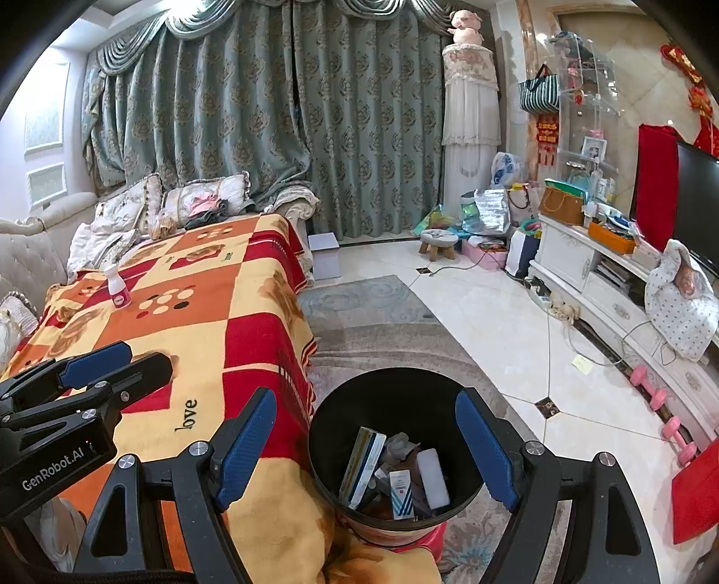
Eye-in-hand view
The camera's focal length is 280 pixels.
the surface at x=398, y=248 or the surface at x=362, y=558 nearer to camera Going with the surface at x=362, y=558.
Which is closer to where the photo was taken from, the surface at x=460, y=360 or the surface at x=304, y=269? The surface at x=460, y=360 is closer to the camera.
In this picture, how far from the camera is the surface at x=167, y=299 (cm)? It's 49.2 cm away.
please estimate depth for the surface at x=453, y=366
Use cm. Maybe 100.0 cm.
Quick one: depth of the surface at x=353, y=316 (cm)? The depth is 129.3 cm.
